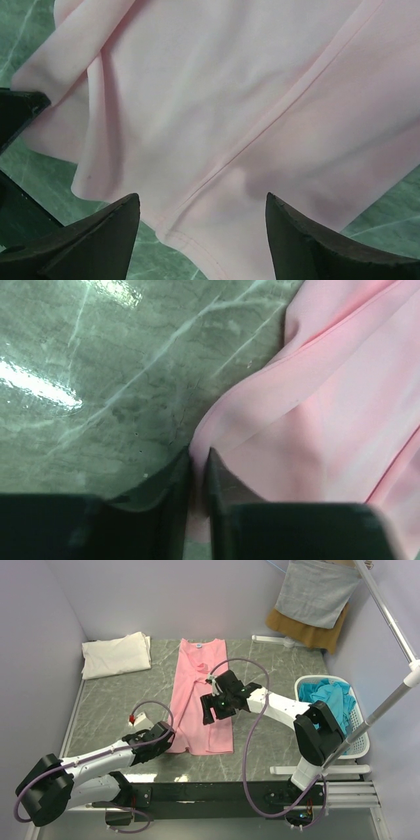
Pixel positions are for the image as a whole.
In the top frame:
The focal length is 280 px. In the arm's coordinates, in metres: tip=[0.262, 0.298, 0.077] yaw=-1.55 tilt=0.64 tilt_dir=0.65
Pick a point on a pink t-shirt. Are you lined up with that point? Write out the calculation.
Pink t-shirt: at (226, 91)
Going straight down, the gripper lands at: (238, 162)
Gap right in the picture ≈ -0.010 m
Gap up in the picture ≈ 0.051 m
Picture right, in the arm's axes = (cos(yaw), sin(yaw)) = (cos(-1.55), sin(-1.55)) = (0.021, -1.000)
Picture up, in the arm's axes = (-sin(yaw), cos(yaw)) = (1.000, 0.021)
Move = gap right × picture right + gap up × picture up = -0.010 × (0.021, -1.000) + 0.051 × (1.000, 0.021) = (0.051, 0.011) m
New position = tip + move = (0.262, 0.298) + (0.051, 0.011) = (0.313, 0.309) m
Length of the move = √(0.051² + 0.011²) = 0.052 m
Lined up (within 0.02 m)? 0.052 ≥ 0.02, so no
